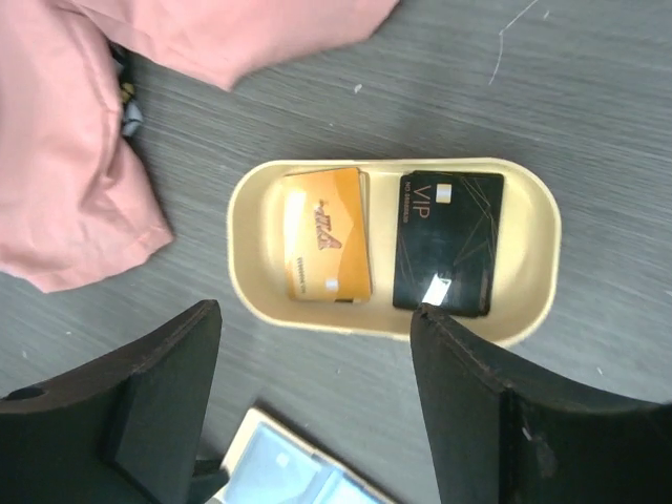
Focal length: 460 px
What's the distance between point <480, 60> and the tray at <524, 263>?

12.1 centimetres

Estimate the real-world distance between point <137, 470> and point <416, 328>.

8.8 centimetres

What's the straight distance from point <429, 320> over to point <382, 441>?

22.9 centimetres

